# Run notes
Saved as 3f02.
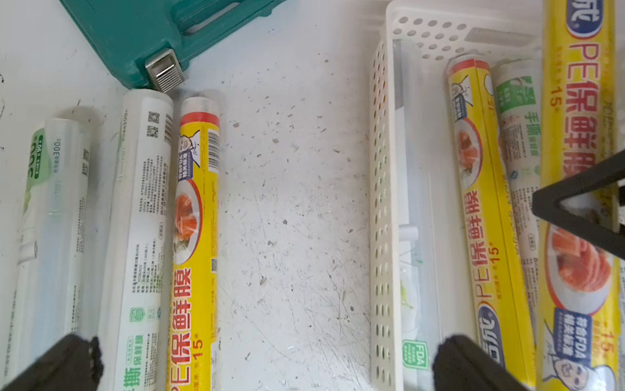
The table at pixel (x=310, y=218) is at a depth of 36.3 cm.
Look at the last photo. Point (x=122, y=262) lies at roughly 27.8 cm from the camera.
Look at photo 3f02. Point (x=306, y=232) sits 35.9 cm from the camera.
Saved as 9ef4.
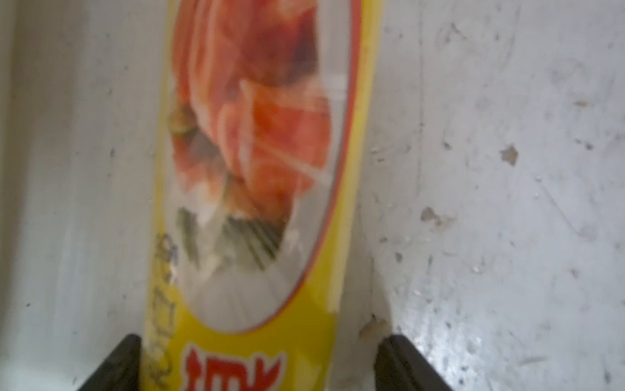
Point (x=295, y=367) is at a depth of 7.3 cm.
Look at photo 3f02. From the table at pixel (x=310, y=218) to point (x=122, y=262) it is 17.4 cm.
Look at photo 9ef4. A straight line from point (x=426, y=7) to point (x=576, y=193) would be 5.8 cm long.
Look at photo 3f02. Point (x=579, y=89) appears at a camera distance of 25.1 cm.
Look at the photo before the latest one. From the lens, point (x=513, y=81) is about 39.4 cm away.
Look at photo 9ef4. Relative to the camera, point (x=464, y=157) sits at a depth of 9.6 cm.
